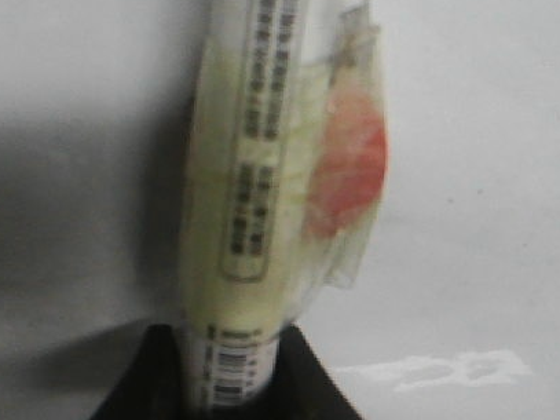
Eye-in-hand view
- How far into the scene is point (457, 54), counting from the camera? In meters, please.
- The camera is 0.104m from point (457, 54).
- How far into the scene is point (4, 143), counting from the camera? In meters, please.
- The camera is 0.098m from point (4, 143).
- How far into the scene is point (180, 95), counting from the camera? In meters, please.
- The camera is 0.097m from point (180, 95).
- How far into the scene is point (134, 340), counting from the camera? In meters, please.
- The camera is 0.120m from point (134, 340).
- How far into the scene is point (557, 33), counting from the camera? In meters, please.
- The camera is 0.104m from point (557, 33).
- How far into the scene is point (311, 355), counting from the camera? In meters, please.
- The camera is 0.103m from point (311, 355).
